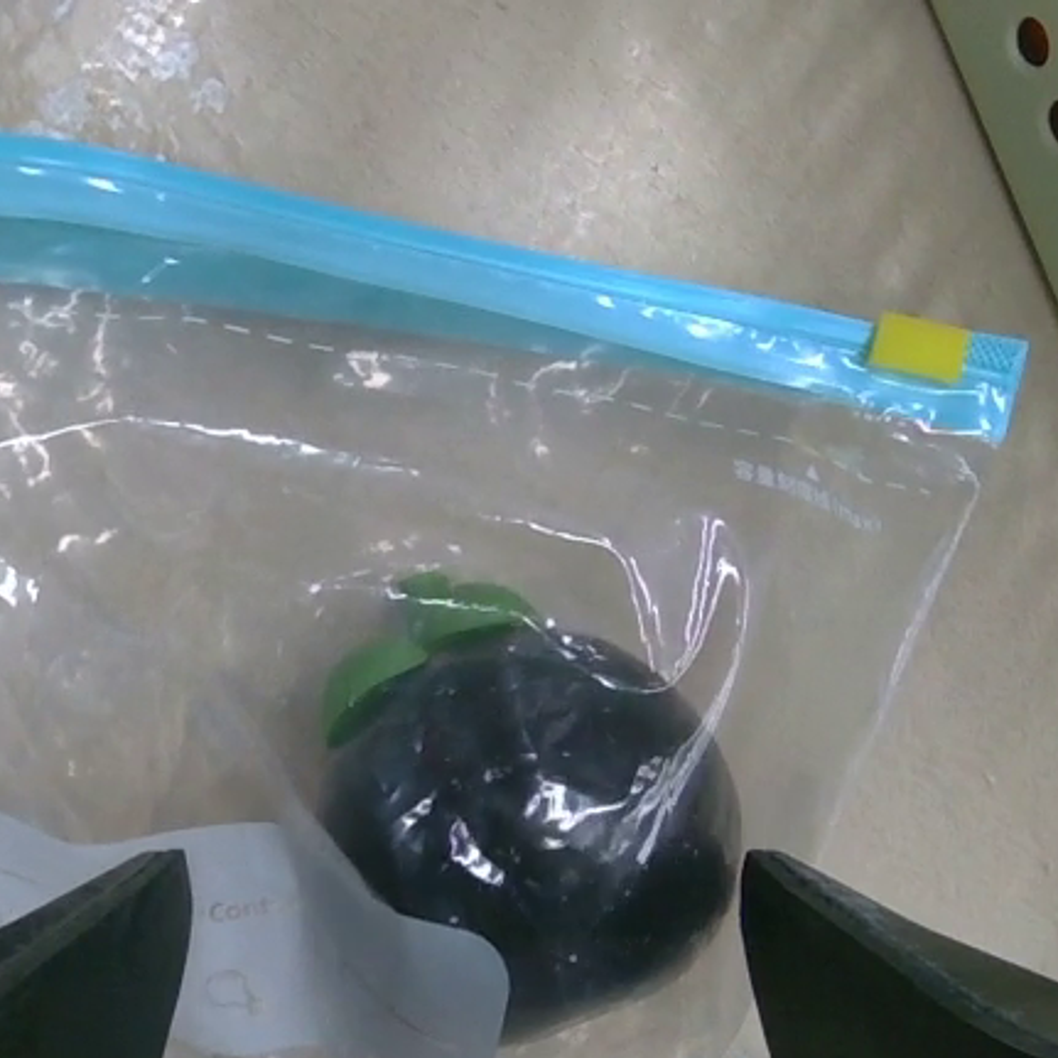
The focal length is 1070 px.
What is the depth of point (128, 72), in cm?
17.7
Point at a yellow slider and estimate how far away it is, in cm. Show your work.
Location: (916, 344)
Endpoints: (871, 338), (965, 358)
Size in pixels = sqrt((965 - 871)^2 + (358 - 338)^2) = 96 px
True size ≈ 1.4 cm
Depth = focal length * true size / size in pixels = 1070 * 1.4 / 96 = 15.6 cm
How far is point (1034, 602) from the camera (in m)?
0.215
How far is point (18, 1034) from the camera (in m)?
0.089
